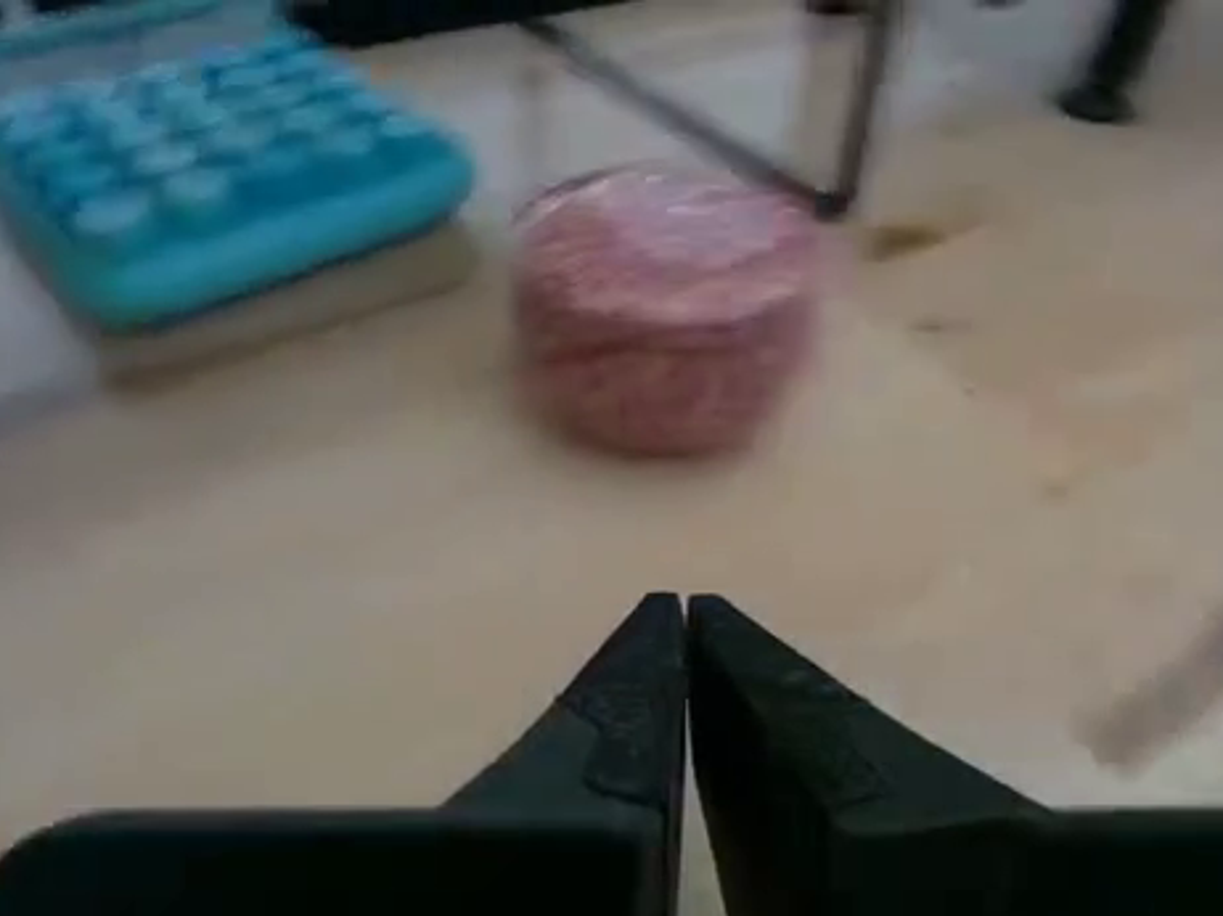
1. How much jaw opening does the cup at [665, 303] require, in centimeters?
Approximately 6.2 centimeters.
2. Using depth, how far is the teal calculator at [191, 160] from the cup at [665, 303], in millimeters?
About 132 millimeters.
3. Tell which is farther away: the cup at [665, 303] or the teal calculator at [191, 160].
The teal calculator is further away.
